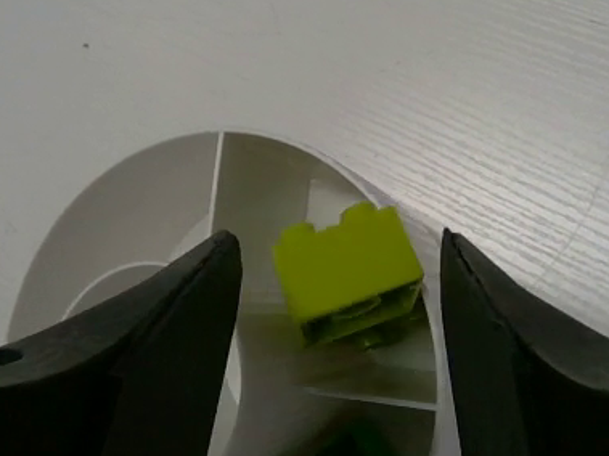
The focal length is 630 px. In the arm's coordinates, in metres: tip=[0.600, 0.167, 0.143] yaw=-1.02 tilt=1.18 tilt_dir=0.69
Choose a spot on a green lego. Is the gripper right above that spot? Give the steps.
Green lego: at (349, 273)
Going straight down, the gripper lands at: (368, 260)
Error right in the picture ≈ -0.006 m
Error up in the picture ≈ -0.004 m
Picture right, in the arm's axes = (cos(yaw), sin(yaw)) = (cos(-1.02), sin(-1.02)) = (0.523, -0.852)
Picture up, in the arm's axes = (-sin(yaw), cos(yaw)) = (0.852, 0.523)
Move = error right × picture right + error up × picture up = -0.006 × (0.523, -0.852) + (-0.004) × (0.852, 0.523) = (-0.007, 0.003) m
Goal = tip + move = (0.600, 0.167) + (-0.007, 0.003) = (0.593, 0.170) m
Length of the move = √((-0.007)² + 0.003²) = 0.008 m
Lined up (within 0.02 m)? 0.008 < 0.02, so yes
